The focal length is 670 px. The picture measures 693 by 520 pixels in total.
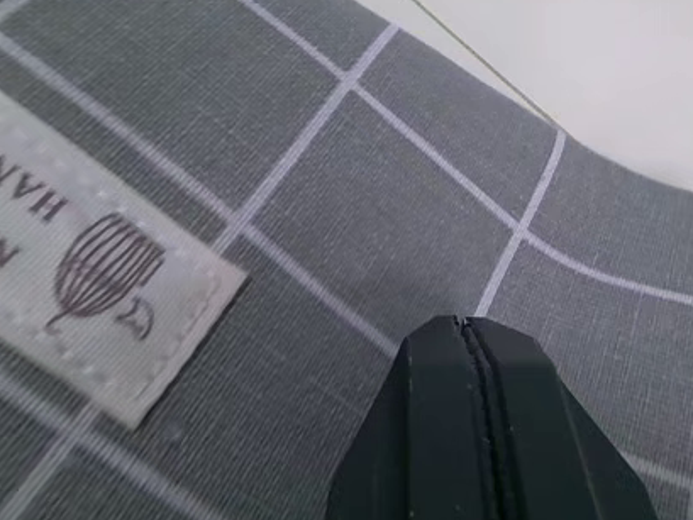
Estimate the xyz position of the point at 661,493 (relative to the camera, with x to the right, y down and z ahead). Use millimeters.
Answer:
(47, 35, 94)

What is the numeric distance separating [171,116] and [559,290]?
0.219 feet

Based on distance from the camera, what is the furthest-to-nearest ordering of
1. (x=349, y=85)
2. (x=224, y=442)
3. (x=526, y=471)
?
(x=349, y=85)
(x=224, y=442)
(x=526, y=471)

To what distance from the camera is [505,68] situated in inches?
5.94

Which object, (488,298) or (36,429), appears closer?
(36,429)

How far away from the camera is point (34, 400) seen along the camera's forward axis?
0.076 meters

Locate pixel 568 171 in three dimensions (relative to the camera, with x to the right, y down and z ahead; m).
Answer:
(0.043, -0.017, 0.128)

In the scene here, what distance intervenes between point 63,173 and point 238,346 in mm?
32

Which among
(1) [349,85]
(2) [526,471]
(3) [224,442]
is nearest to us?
(2) [526,471]

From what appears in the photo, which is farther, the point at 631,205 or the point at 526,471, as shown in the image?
the point at 631,205

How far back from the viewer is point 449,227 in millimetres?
110

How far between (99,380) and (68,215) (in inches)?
0.86

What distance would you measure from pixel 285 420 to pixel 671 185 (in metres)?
0.099

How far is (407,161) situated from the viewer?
113 mm

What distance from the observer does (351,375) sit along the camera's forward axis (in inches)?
3.63

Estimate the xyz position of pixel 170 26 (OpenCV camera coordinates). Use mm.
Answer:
(-27, -36, 106)

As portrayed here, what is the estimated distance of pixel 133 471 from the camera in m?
0.077

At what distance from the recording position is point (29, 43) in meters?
0.095

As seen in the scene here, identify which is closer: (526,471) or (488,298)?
(526,471)

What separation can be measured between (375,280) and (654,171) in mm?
85

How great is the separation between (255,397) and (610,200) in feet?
0.262

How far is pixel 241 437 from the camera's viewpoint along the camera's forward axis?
0.083 m

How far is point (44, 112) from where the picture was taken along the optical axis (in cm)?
9.2
